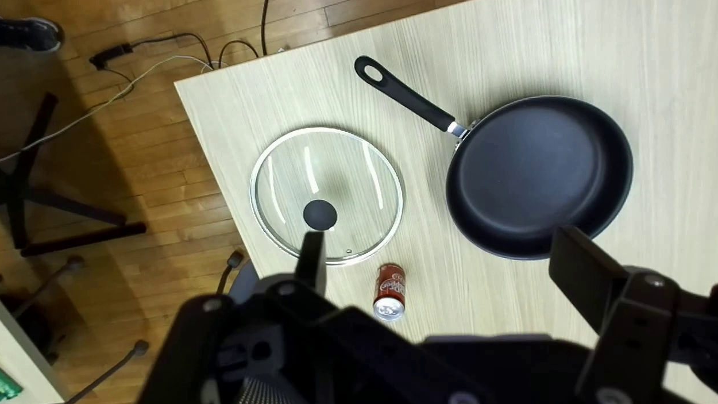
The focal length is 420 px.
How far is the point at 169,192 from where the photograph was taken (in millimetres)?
1857

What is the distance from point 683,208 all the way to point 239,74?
2.529ft

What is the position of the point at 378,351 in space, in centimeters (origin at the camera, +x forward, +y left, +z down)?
(8.6, -0.4, 3.1)

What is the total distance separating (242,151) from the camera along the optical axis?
2.451ft

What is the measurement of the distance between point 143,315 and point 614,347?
8.194 feet

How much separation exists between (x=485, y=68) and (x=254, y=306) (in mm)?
617

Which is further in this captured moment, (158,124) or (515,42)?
(158,124)

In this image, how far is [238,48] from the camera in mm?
1525

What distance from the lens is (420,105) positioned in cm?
59.8

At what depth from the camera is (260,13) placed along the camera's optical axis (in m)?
1.465

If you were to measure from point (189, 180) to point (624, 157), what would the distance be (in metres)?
1.637

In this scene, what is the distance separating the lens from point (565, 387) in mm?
83

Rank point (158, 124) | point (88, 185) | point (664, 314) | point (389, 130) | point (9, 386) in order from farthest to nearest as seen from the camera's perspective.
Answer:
point (88, 185) → point (158, 124) → point (9, 386) → point (389, 130) → point (664, 314)

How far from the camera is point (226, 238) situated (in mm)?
1939

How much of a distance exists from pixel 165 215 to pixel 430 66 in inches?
64.24

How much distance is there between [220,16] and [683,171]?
1425 millimetres

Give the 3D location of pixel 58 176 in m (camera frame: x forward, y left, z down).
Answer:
(1.879, 1.339, -0.115)

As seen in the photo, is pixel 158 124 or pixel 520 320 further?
pixel 158 124

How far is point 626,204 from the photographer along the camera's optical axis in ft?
2.348

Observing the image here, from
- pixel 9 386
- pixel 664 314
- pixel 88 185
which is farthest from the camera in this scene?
pixel 88 185

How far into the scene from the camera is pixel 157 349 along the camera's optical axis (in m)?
2.288

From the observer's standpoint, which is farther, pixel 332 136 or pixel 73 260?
pixel 73 260

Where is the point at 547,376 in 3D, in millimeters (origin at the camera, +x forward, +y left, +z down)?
(87, -39, 36)
